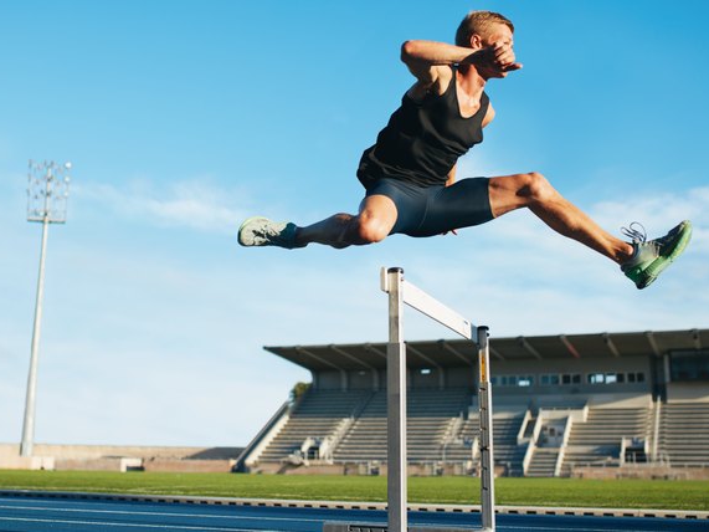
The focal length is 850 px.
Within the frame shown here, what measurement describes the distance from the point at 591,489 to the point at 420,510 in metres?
9.01

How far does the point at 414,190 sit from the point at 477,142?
449 millimetres

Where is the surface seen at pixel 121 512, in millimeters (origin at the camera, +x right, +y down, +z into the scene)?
(-3320, 3505, 12009)

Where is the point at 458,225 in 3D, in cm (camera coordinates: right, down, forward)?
(59, -23, 482)

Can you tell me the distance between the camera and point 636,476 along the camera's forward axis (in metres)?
30.4

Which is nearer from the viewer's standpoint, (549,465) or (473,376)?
(549,465)

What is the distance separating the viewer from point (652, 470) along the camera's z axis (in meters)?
30.3

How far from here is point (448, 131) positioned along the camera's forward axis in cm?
447

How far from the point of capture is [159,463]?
38.3 metres

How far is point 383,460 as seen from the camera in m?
37.1

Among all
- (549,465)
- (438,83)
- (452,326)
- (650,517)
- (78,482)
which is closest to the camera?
(438,83)

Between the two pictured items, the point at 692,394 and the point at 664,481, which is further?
the point at 692,394

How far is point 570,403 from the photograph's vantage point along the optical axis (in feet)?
134

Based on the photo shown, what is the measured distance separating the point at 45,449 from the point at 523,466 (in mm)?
22750

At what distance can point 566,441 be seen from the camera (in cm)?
3717

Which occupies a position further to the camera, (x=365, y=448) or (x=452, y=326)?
(x=365, y=448)

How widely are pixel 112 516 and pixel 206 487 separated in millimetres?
9237

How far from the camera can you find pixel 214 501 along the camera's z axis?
14.7 metres

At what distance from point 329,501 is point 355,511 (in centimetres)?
131

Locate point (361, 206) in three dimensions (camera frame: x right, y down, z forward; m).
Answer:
(0.04, -0.31, 4.41)

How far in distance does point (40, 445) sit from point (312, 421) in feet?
44.2

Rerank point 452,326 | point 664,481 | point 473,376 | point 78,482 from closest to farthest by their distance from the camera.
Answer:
point 452,326 → point 78,482 → point 664,481 → point 473,376

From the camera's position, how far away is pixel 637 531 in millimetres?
9934
